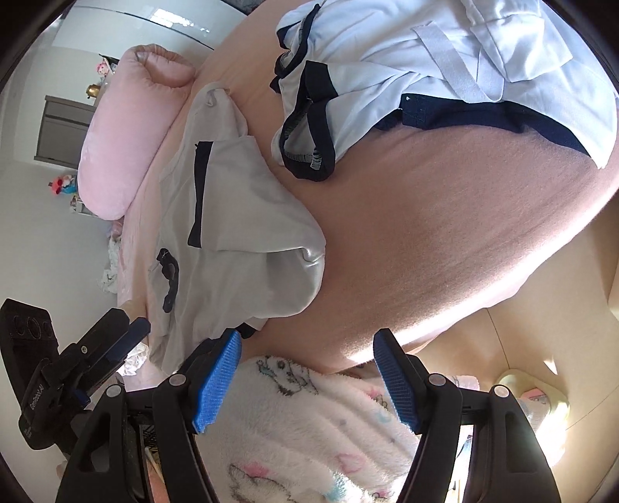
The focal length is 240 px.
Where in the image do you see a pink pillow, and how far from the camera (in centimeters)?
[128,131], 60.7 centimeters

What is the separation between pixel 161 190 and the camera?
44.0 cm

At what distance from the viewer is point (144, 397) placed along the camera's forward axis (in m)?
0.064

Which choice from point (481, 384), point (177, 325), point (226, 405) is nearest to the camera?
point (226, 405)

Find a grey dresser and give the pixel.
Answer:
(62, 131)

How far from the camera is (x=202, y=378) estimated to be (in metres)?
0.074

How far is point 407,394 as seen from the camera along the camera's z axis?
7.1 centimetres

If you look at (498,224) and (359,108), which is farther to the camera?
(359,108)

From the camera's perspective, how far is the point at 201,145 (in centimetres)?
19.7

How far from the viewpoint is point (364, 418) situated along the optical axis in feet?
0.463

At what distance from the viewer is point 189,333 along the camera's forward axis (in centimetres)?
23.8

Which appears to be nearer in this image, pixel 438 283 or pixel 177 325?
pixel 438 283

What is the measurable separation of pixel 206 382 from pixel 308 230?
9.6 cm

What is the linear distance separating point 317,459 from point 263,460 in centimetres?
3.4

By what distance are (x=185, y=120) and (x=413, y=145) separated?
721 millimetres

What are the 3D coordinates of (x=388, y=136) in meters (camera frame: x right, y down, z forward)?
(0.051, -0.086, 0.131)

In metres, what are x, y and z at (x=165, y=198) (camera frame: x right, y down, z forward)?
(-0.296, -0.146, 0.411)

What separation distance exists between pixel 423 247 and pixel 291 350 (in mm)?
114

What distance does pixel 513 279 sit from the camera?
0.299ft
